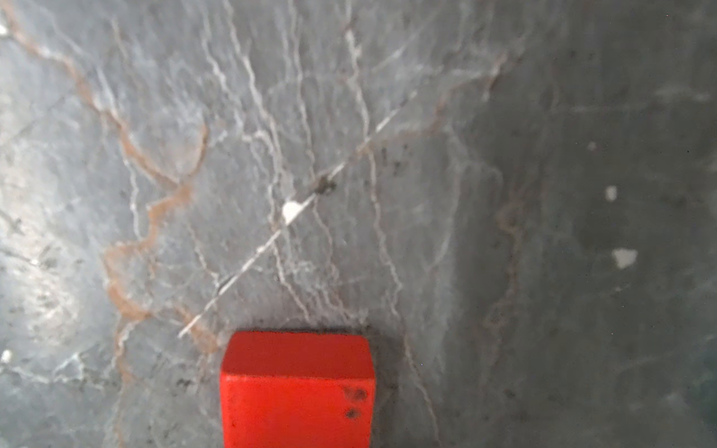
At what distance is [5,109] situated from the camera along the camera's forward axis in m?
0.058

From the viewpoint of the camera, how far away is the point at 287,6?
66 millimetres

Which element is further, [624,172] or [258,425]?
[624,172]

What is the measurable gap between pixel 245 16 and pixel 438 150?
43mm

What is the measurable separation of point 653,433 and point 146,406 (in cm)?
14.9

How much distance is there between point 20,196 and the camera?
0.203 feet

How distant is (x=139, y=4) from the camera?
0.197 ft

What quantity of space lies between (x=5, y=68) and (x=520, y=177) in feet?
0.326

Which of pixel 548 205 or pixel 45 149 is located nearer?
pixel 45 149

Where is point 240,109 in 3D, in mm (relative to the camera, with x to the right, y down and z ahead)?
(-22, -20, 69)

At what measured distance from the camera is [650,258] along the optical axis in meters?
0.104

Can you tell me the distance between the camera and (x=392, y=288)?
8.8 cm

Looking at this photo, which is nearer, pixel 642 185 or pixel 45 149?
pixel 45 149

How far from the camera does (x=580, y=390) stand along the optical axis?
0.114 metres

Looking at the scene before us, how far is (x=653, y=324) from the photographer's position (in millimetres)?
112

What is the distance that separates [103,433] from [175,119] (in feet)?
0.241

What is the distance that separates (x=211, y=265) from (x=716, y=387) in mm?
149

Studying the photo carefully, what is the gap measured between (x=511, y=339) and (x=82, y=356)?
104 millimetres

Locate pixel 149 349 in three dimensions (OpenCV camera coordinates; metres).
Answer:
(-0.048, 0.027, 0.077)

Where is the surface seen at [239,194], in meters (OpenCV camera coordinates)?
(-0.024, -0.005, 0.073)

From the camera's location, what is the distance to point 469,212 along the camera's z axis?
0.088 m
